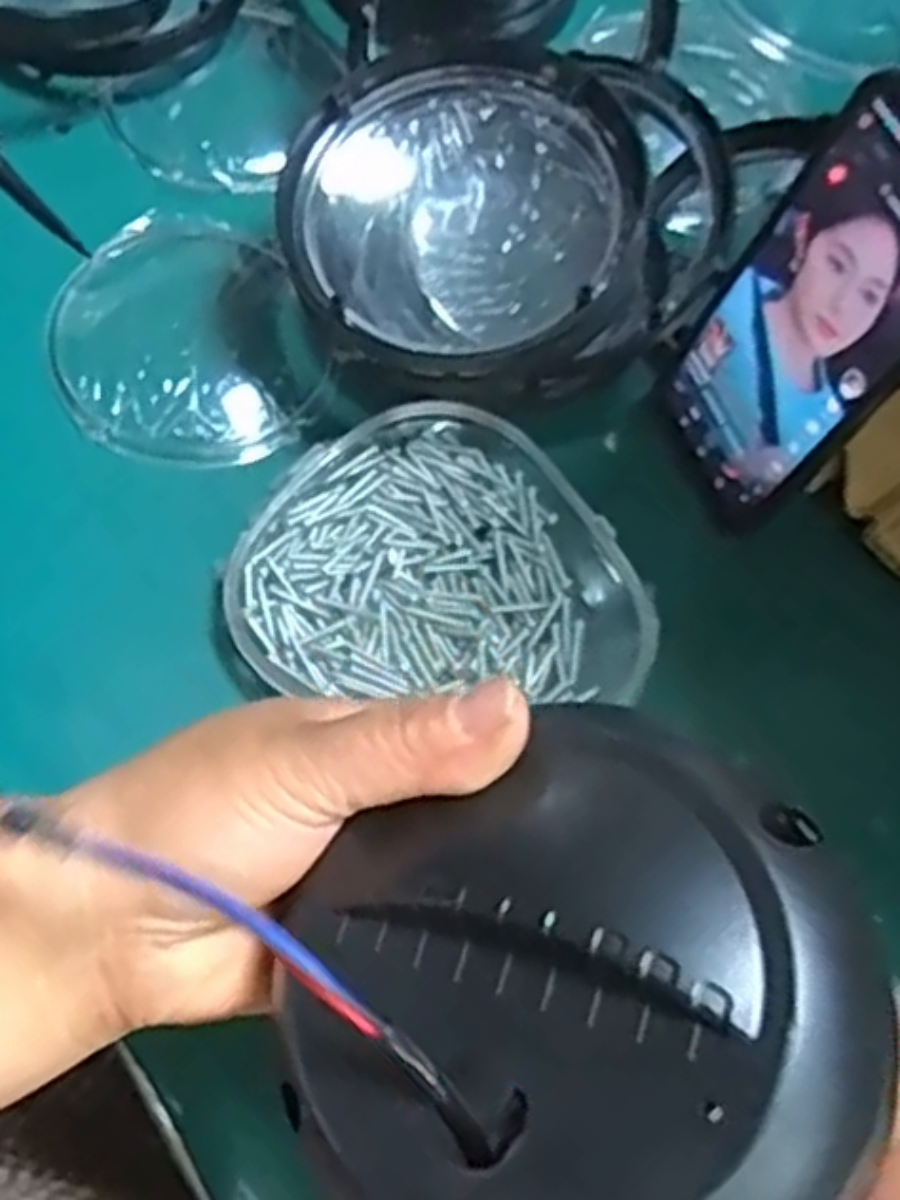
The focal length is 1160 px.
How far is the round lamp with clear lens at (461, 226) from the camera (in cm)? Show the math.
Endpoints: (276, 226), (646, 226)
True span ≈ 14.8 cm
Apparent span = 646 - 276 = 370 px
Depth = focal length * true span / apparent span = 1160 * 14.8 / 370 = 46.4 cm
